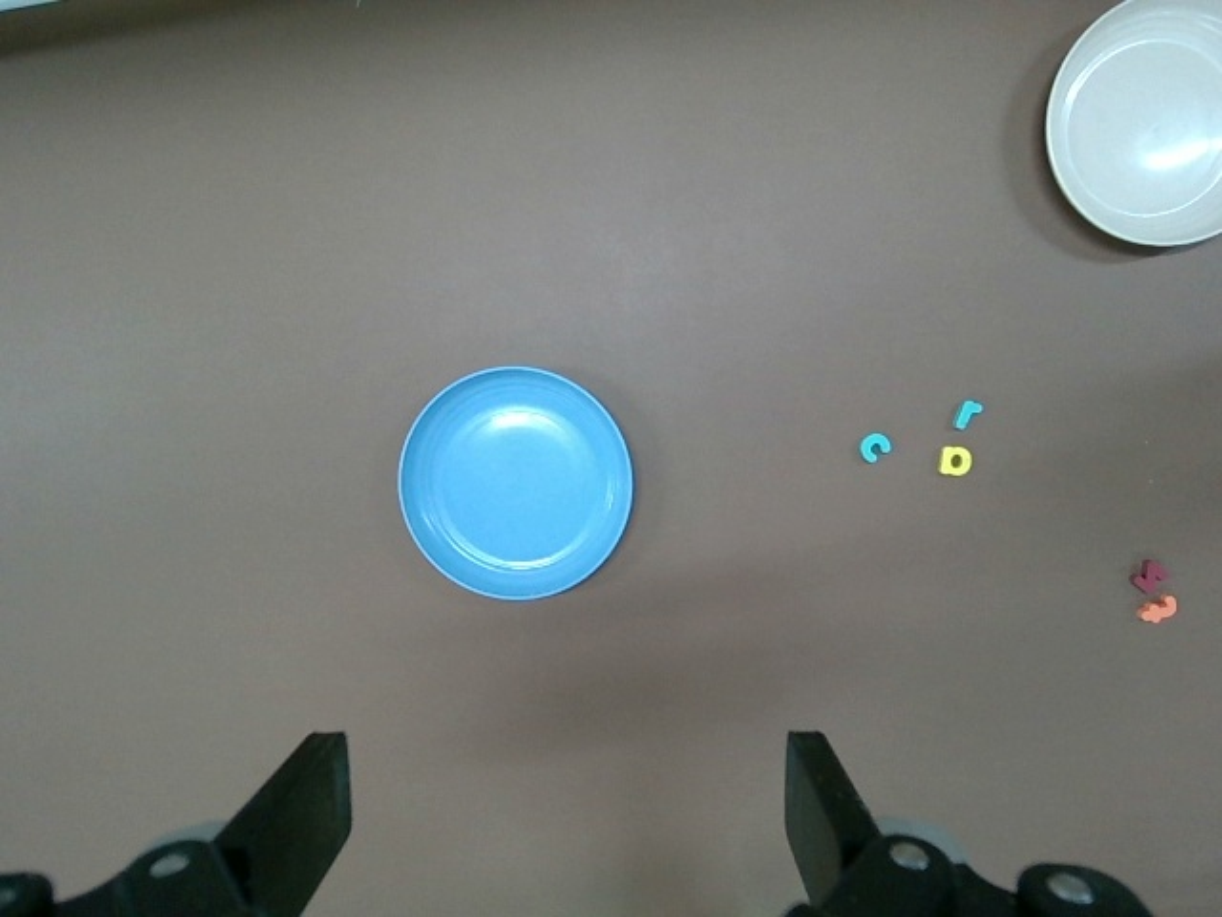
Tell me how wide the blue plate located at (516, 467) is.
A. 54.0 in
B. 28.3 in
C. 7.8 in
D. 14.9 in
C. 7.8 in

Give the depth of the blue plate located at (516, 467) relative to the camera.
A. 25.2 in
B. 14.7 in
A. 25.2 in

